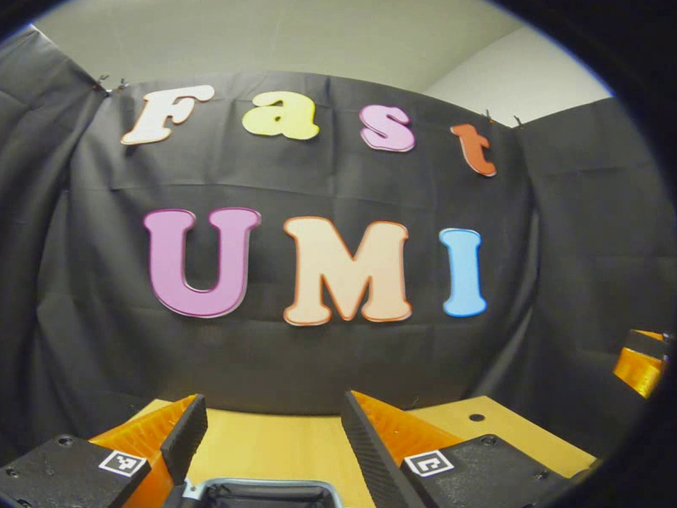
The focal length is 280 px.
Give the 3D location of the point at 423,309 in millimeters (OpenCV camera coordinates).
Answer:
(216, 147, 638)

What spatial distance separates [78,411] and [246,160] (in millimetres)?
922

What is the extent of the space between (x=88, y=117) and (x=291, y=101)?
0.592 meters

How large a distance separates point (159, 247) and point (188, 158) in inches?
9.79

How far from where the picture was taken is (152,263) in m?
0.493

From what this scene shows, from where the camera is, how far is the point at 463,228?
2.246 ft

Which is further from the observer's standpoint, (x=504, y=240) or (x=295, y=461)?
(x=504, y=240)

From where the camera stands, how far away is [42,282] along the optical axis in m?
0.364

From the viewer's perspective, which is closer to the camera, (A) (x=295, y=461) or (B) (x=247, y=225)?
(A) (x=295, y=461)

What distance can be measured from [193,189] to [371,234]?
0.414 metres

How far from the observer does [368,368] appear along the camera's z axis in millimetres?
594

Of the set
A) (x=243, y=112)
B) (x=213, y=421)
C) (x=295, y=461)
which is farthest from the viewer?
(x=243, y=112)

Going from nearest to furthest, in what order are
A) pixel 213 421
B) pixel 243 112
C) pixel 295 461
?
pixel 295 461 < pixel 213 421 < pixel 243 112

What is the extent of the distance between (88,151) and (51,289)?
0.434m

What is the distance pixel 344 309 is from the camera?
583 millimetres

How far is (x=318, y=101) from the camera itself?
62.0 cm

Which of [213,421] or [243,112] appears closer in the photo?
[213,421]

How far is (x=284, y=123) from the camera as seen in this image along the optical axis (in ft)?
1.925

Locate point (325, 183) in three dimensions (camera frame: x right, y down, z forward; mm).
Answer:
(-24, -179, 592)

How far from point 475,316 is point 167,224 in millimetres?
816

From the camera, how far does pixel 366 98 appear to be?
65.8cm

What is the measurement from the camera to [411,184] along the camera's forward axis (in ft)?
2.167

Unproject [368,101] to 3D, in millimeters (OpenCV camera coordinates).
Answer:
(113, -485, 658)
